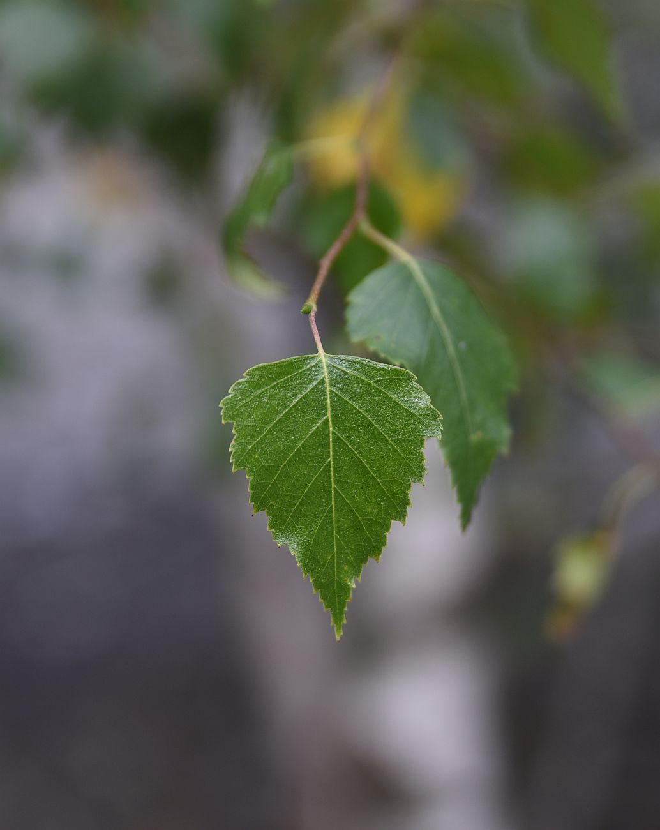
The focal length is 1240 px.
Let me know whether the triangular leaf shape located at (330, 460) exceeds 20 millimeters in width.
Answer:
Yes.
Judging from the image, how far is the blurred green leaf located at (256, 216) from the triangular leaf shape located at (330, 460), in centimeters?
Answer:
6.8
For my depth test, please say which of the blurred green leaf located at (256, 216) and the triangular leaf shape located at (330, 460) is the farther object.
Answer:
blurred green leaf
